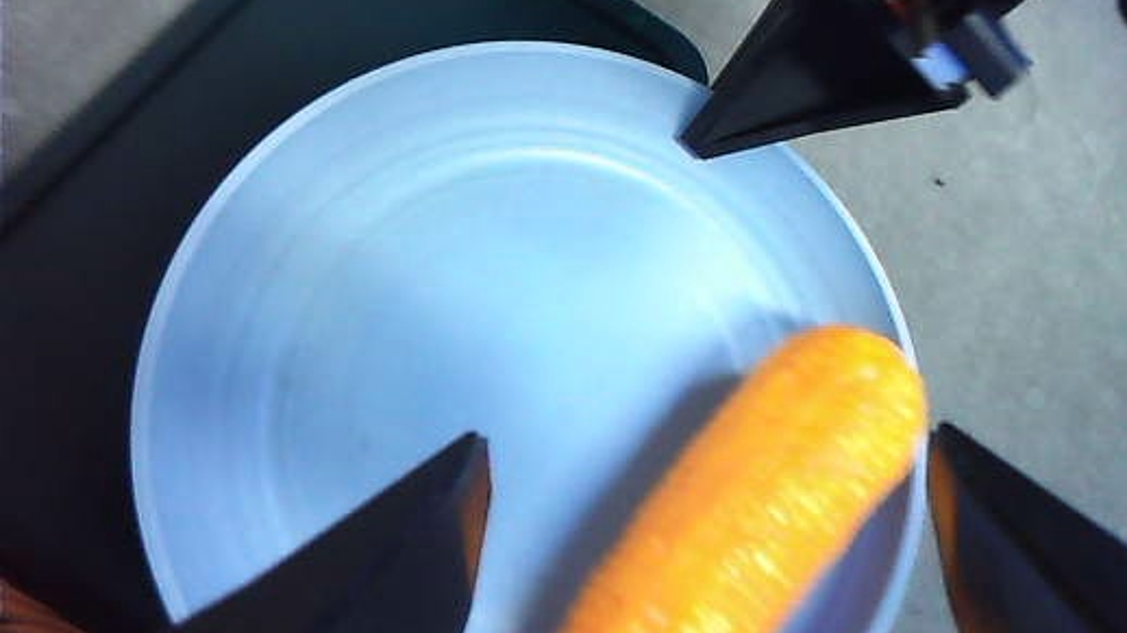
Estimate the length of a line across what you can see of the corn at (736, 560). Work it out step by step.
Physical span ≈ 4.6 cm
Edge pixels: (651, 492), (796, 608)
Apparent span = √((796 − 651)² + (608 − 492)²) = 186 px
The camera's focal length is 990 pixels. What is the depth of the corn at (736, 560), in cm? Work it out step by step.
Depth = focal length × physical span / apparent span = 990 × 4.6 / 186 = 24.5 cm
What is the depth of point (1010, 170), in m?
0.435
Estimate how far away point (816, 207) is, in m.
0.305
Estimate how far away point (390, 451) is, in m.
0.266
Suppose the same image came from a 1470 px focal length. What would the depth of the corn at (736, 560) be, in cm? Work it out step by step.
Depth = focal length × physical span / apparent span = 1470 × 4.6 / 186 = 36.4 cm
